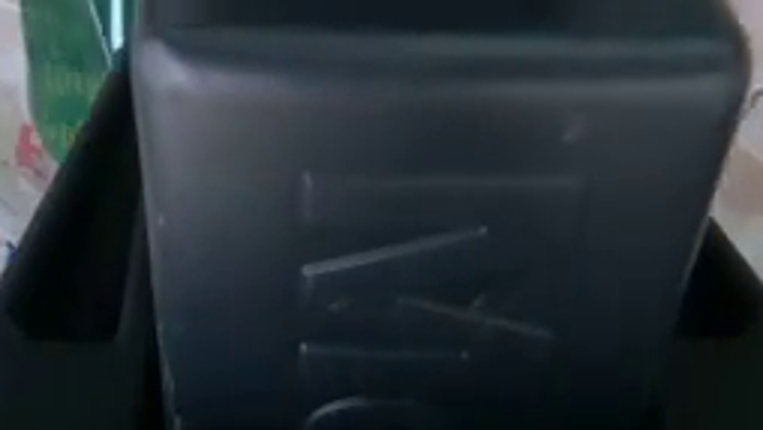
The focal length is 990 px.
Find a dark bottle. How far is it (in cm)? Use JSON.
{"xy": [440, 67], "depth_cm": 5.5}
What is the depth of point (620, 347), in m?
0.066
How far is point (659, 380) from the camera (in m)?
0.075
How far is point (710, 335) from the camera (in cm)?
8.2
